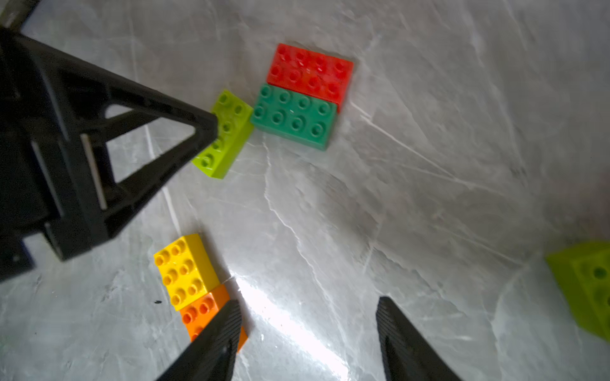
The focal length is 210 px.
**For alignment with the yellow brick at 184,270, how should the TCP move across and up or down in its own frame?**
9.8 cm left, 4.5 cm down.

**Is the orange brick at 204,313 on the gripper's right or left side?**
Left.

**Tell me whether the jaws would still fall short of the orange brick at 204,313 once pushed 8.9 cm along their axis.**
Nope.

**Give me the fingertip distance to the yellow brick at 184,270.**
12.6 cm.

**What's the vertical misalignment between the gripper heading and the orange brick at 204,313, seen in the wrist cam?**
6.8 cm down.

